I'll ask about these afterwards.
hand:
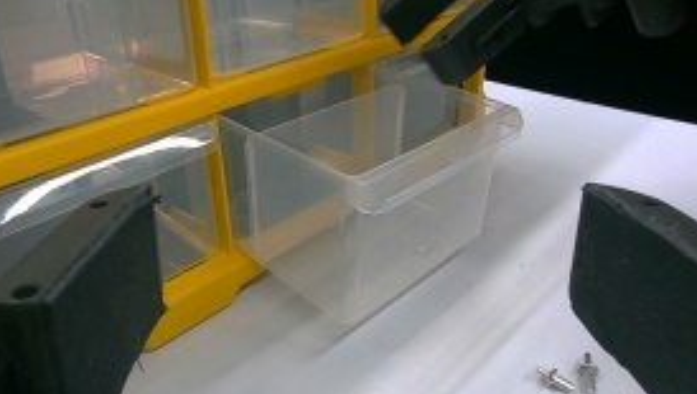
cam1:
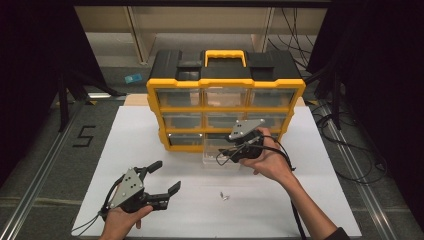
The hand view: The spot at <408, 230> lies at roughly 26.3 cm from the camera.
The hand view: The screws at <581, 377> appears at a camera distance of 26.5 cm.
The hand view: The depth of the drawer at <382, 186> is 21.8 cm.
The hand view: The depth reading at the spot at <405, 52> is 35.4 cm.
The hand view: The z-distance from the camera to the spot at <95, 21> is 21.4 cm.
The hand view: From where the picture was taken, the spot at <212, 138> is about 26.1 cm away.
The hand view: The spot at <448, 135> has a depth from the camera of 24.5 cm.
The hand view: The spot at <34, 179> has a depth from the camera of 20.8 cm.
